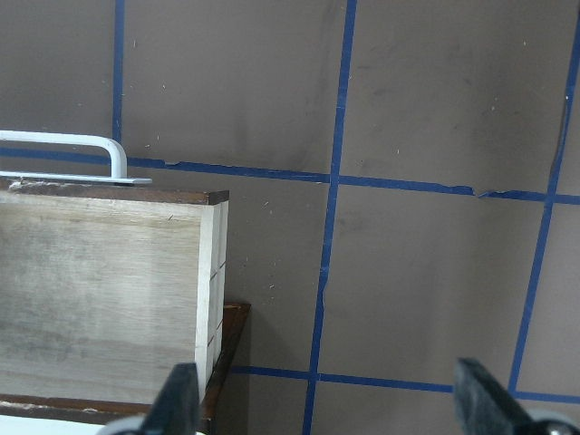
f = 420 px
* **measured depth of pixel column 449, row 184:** 46 centimeters
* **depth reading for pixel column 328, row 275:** 48 centimeters
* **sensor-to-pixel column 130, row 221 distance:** 36 centimeters
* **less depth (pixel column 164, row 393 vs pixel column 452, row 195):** pixel column 164, row 393
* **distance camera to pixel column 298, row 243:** 48 centimeters
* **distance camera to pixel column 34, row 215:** 36 centimeters
